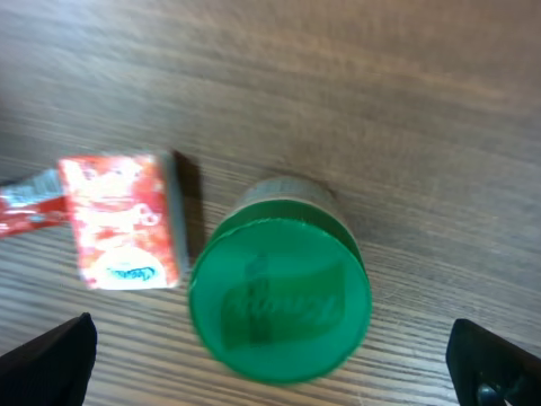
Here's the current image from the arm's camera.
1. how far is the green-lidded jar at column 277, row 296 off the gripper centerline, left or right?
Right by 0.1 inches.
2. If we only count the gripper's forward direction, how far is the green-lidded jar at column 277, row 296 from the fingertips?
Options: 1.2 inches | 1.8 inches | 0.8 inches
1.2 inches
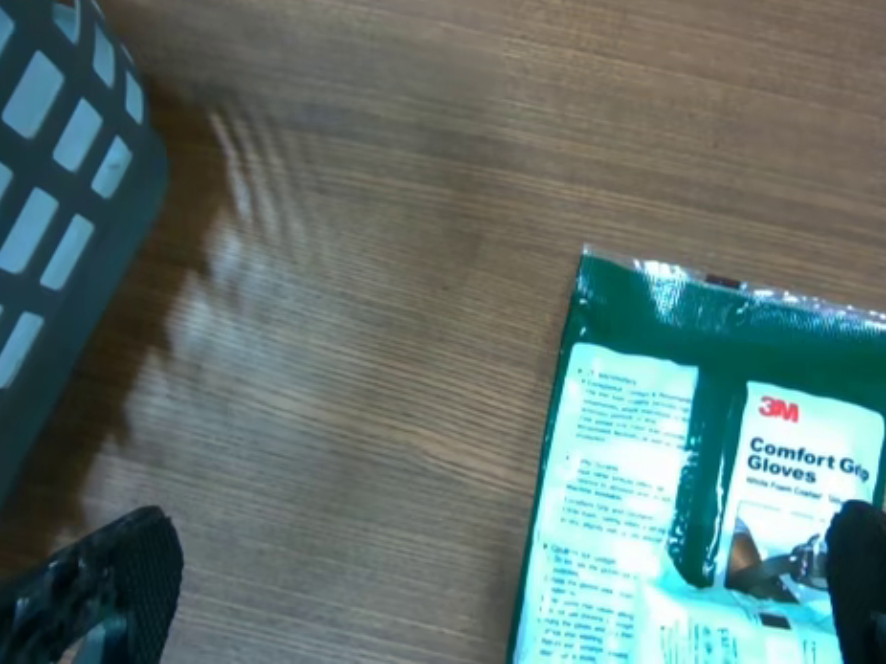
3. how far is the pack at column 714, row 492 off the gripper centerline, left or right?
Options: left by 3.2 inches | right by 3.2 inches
right by 3.2 inches
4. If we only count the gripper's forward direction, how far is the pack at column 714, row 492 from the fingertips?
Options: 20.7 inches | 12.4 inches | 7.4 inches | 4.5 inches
4.5 inches
